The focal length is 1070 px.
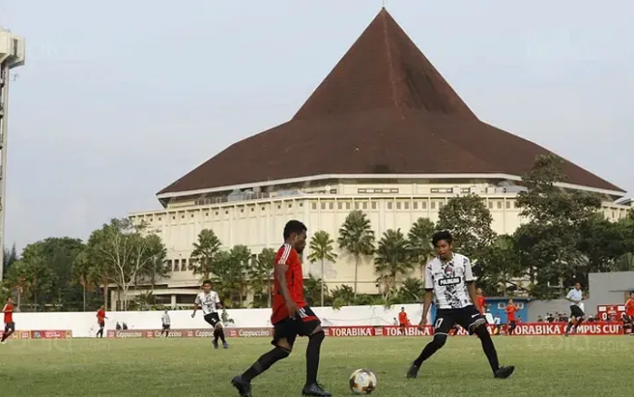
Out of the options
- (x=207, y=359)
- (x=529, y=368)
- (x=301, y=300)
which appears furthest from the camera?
(x=207, y=359)

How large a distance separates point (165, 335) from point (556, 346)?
3214 centimetres

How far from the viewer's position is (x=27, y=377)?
1491cm

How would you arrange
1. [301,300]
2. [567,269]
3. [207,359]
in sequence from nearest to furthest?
[301,300]
[207,359]
[567,269]

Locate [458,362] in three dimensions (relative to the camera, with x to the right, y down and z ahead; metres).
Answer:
(2.26, 2.62, 17.12)

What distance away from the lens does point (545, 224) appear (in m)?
71.2

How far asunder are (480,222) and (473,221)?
0.61m

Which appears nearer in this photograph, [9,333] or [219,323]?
[219,323]

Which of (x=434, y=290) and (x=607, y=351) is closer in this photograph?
(x=434, y=290)

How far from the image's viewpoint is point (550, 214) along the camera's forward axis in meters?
71.4

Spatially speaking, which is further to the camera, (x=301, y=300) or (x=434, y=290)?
(x=434, y=290)

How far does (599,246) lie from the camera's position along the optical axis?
77.5m

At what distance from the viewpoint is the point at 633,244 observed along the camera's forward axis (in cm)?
7794

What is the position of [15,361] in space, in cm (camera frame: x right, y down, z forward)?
(-586, 316, 2092)

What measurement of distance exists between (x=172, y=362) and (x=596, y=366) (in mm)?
7266

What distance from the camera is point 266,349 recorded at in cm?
2734

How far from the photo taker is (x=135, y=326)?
6906 centimetres

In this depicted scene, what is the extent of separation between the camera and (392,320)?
222 ft

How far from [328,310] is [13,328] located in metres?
34.4

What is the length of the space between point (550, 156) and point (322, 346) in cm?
4796

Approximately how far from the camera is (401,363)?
1761cm

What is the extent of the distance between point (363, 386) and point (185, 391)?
2165mm

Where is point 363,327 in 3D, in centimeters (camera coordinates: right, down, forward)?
(219, 614, 5119)
